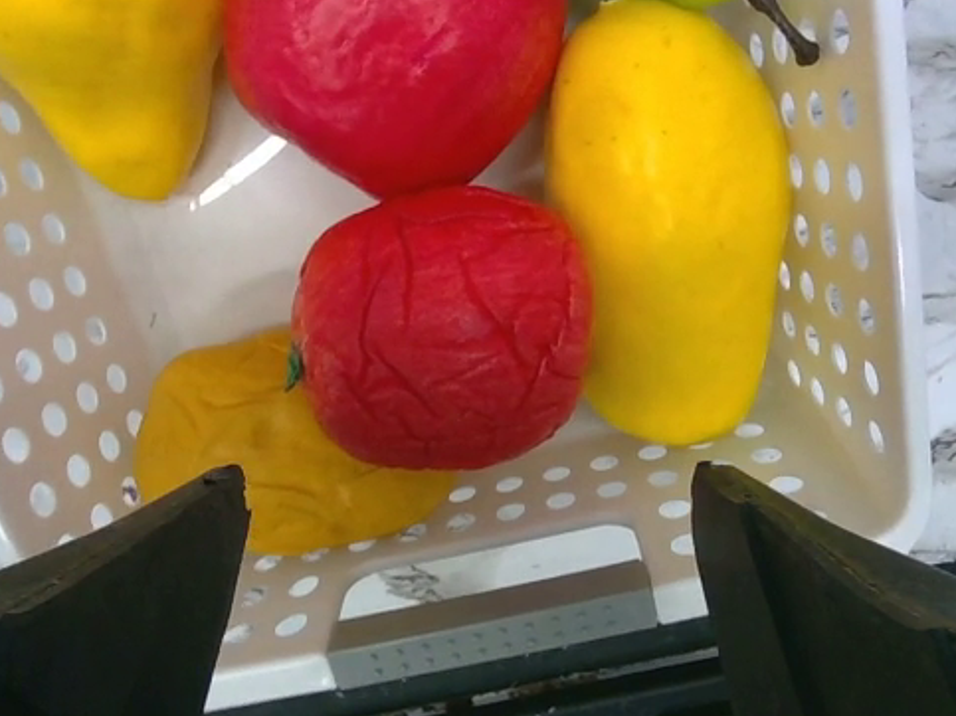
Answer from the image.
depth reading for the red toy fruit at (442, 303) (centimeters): 15
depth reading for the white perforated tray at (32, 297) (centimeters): 20
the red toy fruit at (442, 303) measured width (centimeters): 6
